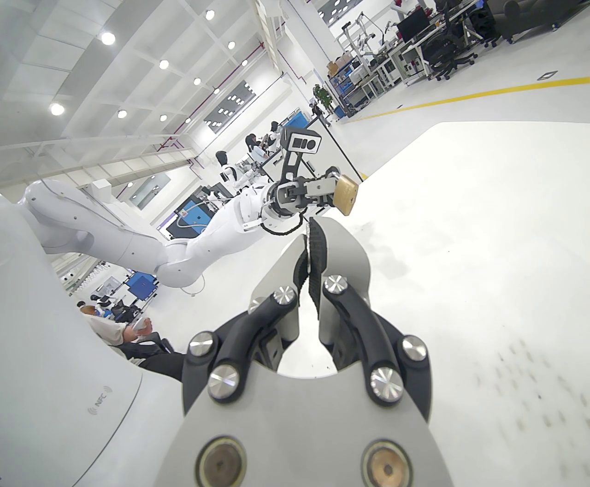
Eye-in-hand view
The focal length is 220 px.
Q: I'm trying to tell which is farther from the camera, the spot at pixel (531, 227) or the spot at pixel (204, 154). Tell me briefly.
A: That would be the spot at pixel (204, 154).
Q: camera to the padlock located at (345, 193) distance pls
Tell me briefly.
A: I'd estimate 12.3 in.
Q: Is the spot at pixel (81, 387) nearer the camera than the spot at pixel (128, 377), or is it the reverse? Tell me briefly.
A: The spot at pixel (81, 387), it seems.
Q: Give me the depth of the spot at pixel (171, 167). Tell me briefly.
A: About 237.2 in.
